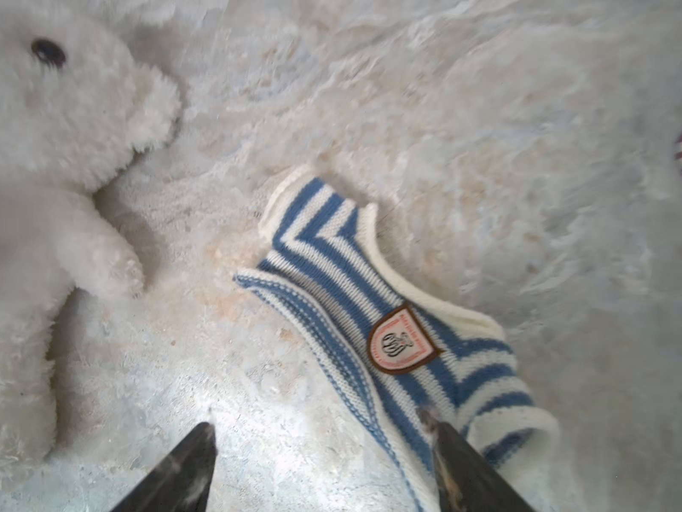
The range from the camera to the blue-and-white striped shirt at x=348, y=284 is 17.7 centimeters.
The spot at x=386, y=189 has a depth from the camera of 19.9 centimeters.
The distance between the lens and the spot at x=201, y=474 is 7.4 centimeters.
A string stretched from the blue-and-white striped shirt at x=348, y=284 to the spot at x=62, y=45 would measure 24.4 centimeters.
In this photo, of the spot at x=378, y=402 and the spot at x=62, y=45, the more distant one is the spot at x=62, y=45.
